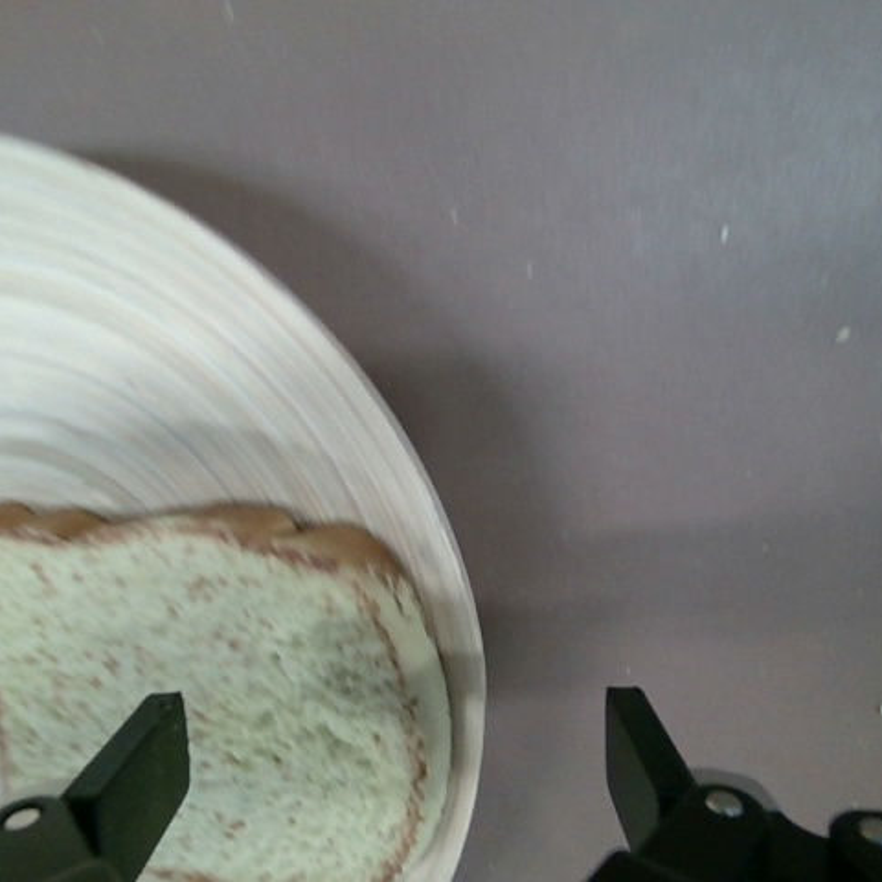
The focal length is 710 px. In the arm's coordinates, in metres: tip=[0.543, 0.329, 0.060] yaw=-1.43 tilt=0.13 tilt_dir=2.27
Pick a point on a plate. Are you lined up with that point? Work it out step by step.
Plate: at (65, 344)
Where the gripper would land: (408, 664)
Error right in the image ≈ -0.098 m
Error up in the image ≈ 0.081 m
Image right, in the arm's axes = (cos(yaw), sin(yaw)) = (cos(-1.43), sin(-1.43)) = (0.140, -0.990)
Image up, in the arm's axes = (-sin(yaw), cos(yaw)) = (0.990, 0.140)
Move = error right · image right + error up · image up = -0.098 · (0.140, -0.990) + 0.081 · (0.990, 0.140) = (0.066, 0.108) m
New position = tip + move = (0.543, 0.329) + (0.066, 0.108) = (0.609, 0.437) m
Distance to move = √(0.066² + 0.108²) = 0.127 m
Lined up (within 0.02 m)? 0.127 ≥ 0.02, so no
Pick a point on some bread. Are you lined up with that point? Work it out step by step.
Bread: at (285, 629)
Where the gripper would land: (408, 664)
Error right in the image ≈ -0.032 m
Error up in the image ≈ 0.008 m
Image right, in the arm's axes = (cos(yaw), sin(yaw)) = (cos(-1.43), sin(-1.43)) = (0.140, -0.990)
Image up, in the arm's axes = (-sin(yaw), cos(yaw)) = (0.990, 0.140)
Move = error right · image right + error up · image up = -0.032 · (0.140, -0.990) + 0.008 · (0.990, 0.140) = (0.003, 0.033) m
New position = tip + move = (0.543, 0.329) + (0.003, 0.033) = (0.546, 0.362) m
Distance to move = √(0.003² + 0.033²) = 0.033 m
Lined up (within 0.02 m)? 0.033 ≥ 0.02, so no
